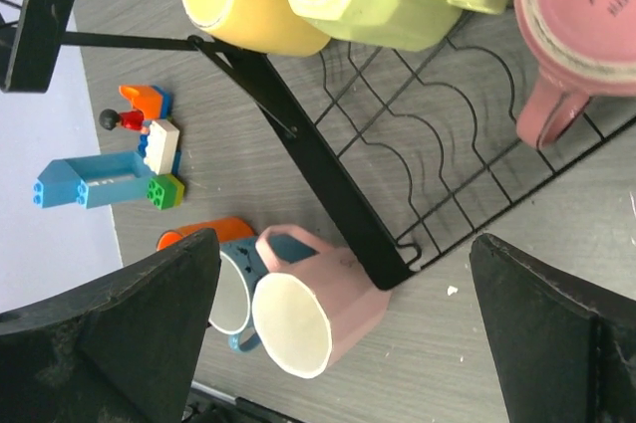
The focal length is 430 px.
Prompt: How distant is the dish rack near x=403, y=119 from the gripper fingertips?
Options: 8.7 inches | 4.0 inches | 1.9 inches
Response: 8.7 inches

Prompt: Quick one: depth of the pink cup near x=318, y=301?
Options: 12.1 inches | 24.1 inches | 6.1 inches | 3.1 inches
Response: 12.1 inches

Prompt: Question for the scene: gripper goes 10 inches ahead in its facing direction — is the orange cup near x=235, y=224 still beyond it?
Options: Yes | No
Response: No

Prompt: Left or right: where is the orange cup near x=235, y=224 relative to the jaws?
Options: right | left
Response: left

Prompt: Relative to the hand, does the pink cup near x=318, y=301 fall on the left or right?
Options: left | right
Response: left

Prompt: From the wrist camera, does the light blue cup near x=241, y=266 show up left or right of the gripper?
Options: left | right
Response: left

Prompt: Moving forward 7.8 inches along where it's aimed, does the hand stay short of the light blue cup near x=241, y=266?
Options: No | Yes
Response: No

